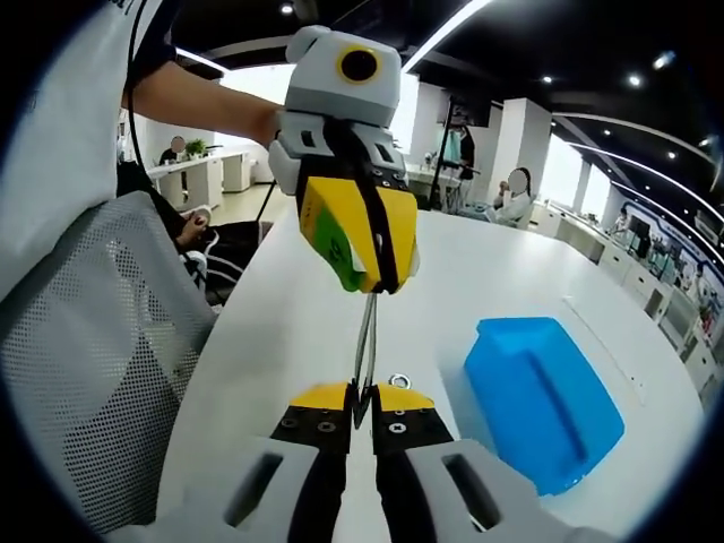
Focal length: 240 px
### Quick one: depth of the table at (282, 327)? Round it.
Somewhere near 0.23m.

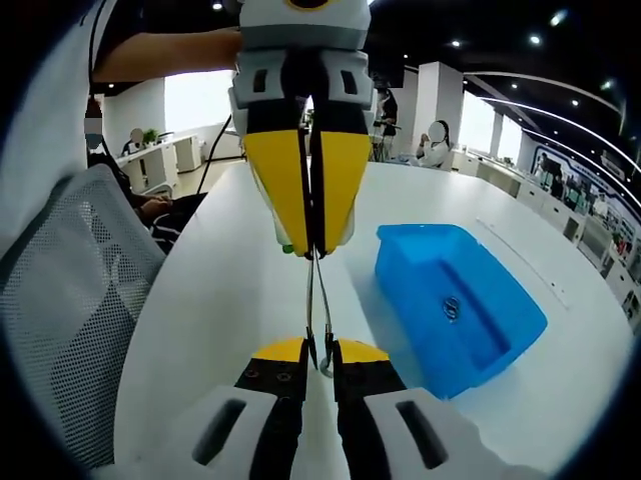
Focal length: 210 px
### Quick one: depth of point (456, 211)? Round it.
Somewhere near 0.40m.

